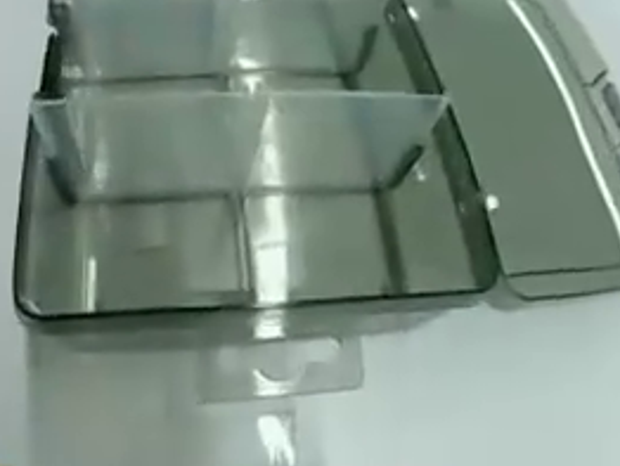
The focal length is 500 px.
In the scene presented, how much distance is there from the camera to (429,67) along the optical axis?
15.2 cm

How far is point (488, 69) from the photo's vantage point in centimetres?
18.8

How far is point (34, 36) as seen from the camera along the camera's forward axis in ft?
0.590

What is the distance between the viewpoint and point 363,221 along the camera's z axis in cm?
17.2

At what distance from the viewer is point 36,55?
0.577 ft

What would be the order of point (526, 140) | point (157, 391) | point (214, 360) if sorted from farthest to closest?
point (526, 140)
point (157, 391)
point (214, 360)

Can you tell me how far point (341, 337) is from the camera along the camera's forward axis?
109mm

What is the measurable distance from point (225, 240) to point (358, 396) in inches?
2.55

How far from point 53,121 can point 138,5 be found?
0.191 feet

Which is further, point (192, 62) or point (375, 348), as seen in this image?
point (192, 62)

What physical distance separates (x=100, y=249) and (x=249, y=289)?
0.161ft

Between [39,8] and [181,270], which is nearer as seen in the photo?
[181,270]

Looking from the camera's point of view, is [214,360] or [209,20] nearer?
[214,360]

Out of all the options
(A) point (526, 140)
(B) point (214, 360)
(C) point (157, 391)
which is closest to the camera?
(B) point (214, 360)

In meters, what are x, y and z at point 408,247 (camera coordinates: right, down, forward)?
(0.033, 0.004, 0.164)

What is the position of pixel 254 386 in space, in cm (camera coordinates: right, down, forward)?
(-1.1, 3.3, 10.3)

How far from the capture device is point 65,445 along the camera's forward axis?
122 mm

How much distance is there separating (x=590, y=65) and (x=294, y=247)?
0.174m

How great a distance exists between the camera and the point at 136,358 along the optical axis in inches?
5.44

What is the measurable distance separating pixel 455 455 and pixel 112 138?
143 mm

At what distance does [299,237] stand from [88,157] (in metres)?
0.071

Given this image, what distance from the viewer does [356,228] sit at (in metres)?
0.170

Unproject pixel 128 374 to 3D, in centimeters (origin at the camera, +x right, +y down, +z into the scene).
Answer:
(-5.2, 4.2, 13.6)
